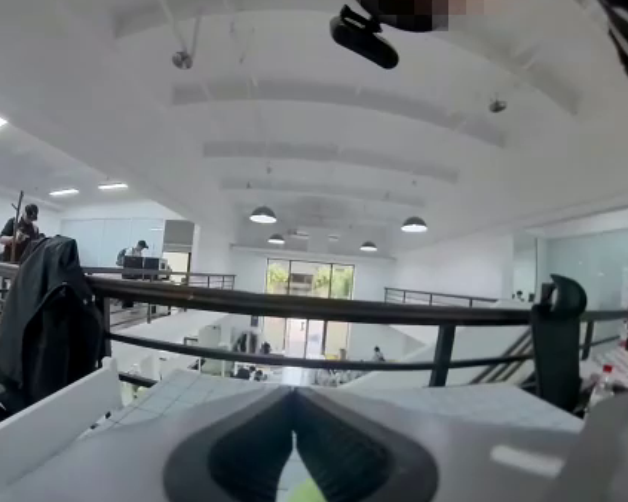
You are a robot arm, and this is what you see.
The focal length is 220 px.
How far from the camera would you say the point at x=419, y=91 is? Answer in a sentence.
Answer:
It's roughly 267 cm from the lens.
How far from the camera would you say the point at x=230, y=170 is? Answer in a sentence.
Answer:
It's roughly 458 cm from the lens.
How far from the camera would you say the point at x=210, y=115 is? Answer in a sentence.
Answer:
It's roughly 315 cm from the lens.
